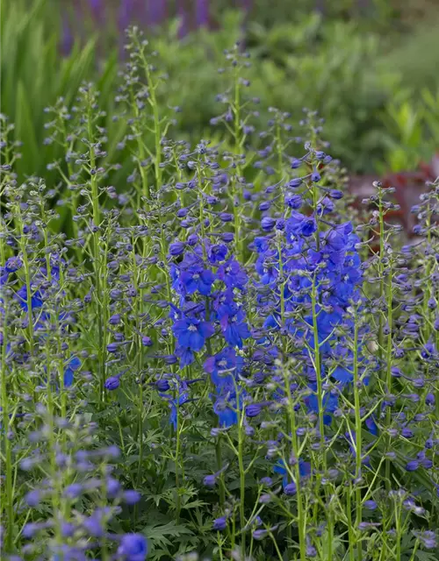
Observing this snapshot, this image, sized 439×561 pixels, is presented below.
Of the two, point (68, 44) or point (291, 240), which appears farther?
point (68, 44)

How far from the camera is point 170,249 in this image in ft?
7.79

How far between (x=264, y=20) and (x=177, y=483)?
424 inches

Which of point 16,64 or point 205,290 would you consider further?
point 16,64

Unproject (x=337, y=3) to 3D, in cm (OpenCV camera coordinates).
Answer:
(182, -427, 1323)

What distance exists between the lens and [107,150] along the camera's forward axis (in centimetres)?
493

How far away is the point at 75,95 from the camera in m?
5.14

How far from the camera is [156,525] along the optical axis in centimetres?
252

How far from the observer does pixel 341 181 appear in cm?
373

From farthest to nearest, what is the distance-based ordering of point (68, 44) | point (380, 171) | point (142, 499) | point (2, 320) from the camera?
point (68, 44)
point (380, 171)
point (142, 499)
point (2, 320)

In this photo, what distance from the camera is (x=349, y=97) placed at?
838 cm

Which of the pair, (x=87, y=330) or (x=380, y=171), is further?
(x=380, y=171)

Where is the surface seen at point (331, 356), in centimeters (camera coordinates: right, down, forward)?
(32, 22, 250)

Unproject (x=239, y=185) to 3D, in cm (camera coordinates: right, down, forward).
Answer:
(7, -34, 307)

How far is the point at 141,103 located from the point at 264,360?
1.51 m

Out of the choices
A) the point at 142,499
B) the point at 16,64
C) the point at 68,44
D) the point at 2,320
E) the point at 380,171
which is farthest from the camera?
the point at 68,44

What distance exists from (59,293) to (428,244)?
3.99 ft

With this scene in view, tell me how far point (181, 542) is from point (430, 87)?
8498mm

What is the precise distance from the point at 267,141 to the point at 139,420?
6.07 m

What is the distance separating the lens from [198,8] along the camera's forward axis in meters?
10.6

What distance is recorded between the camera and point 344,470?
2.19 m

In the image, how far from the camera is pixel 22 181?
4.71 meters

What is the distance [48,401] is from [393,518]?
1174 millimetres
